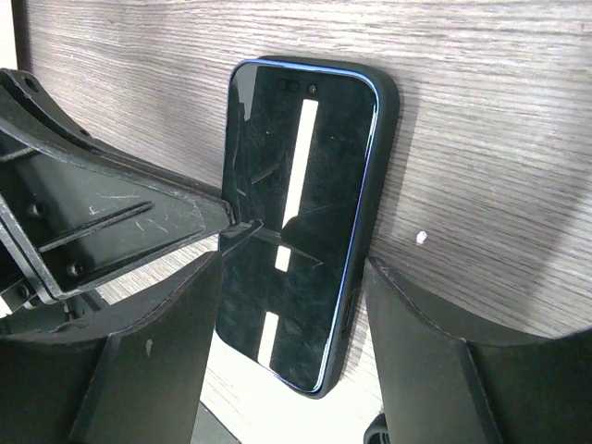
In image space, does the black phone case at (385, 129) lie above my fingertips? Yes.
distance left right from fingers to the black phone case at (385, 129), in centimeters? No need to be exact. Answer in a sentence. Taken left-right from the claw, the black phone case at (385, 129) is located 3 centimeters right.
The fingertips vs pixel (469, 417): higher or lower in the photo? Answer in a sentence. The fingertips are higher in the photo.
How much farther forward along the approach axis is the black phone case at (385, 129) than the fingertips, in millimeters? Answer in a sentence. Only counting the approach direction, the black phone case at (385, 129) is forward of the fingertip plane by 23 millimeters.
